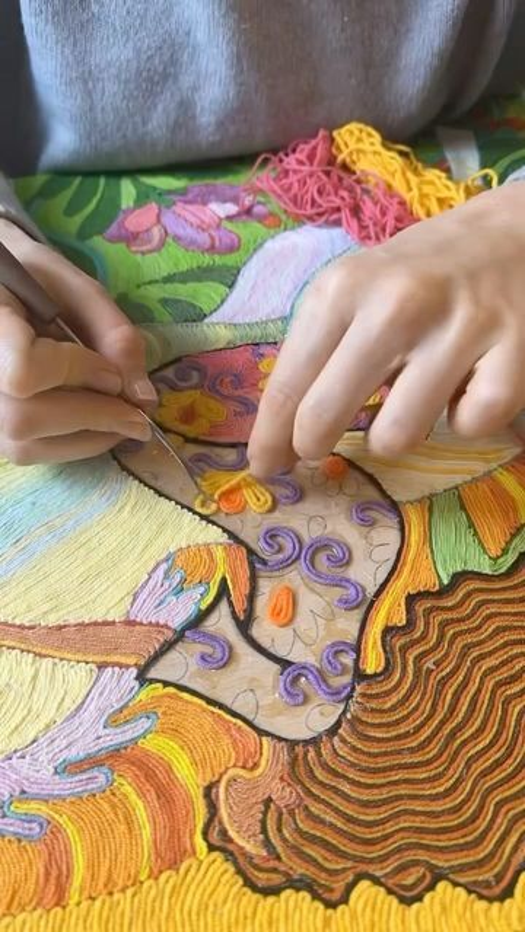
In this image, the depth of the colorful yarn pile at <359, 184> is roughly 98.4 centimetres.
